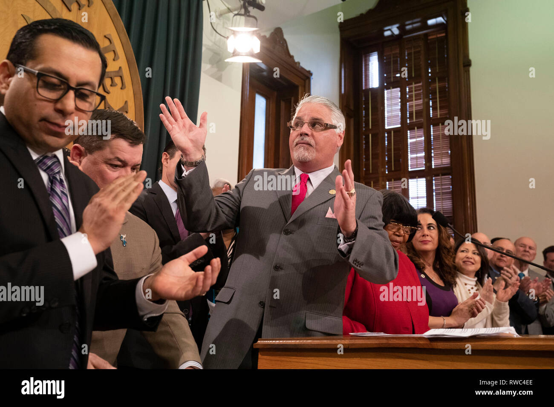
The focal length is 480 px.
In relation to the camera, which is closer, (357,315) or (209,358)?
(209,358)

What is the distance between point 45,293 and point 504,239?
177 inches

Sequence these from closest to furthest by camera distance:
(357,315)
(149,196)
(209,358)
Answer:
1. (209,358)
2. (357,315)
3. (149,196)

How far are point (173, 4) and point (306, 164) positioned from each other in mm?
2340

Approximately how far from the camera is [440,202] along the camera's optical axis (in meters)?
5.96

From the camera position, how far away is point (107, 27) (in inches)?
109

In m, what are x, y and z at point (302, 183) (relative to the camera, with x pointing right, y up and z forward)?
(0.11, 0.09, 2.04)

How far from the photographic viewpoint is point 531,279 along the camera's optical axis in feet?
13.8

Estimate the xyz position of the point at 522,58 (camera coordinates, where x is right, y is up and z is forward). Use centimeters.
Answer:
(293, 173, 571)

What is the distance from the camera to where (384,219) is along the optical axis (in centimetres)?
259

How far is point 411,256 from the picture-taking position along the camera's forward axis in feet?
10.1

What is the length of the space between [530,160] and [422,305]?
4022mm

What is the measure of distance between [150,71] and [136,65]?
0.53 metres

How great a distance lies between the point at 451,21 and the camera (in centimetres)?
606

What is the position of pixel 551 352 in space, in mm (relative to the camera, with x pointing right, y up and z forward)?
(738, -402, 1288)

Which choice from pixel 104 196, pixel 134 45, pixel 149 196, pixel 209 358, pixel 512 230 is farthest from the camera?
pixel 512 230

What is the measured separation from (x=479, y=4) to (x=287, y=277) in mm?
5682

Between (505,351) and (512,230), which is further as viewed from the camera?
(512,230)

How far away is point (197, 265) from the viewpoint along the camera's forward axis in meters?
2.04

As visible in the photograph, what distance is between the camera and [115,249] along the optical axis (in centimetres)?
155

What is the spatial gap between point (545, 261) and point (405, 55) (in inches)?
127

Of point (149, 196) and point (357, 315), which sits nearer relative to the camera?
point (357, 315)

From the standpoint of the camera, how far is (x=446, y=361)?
4.33ft
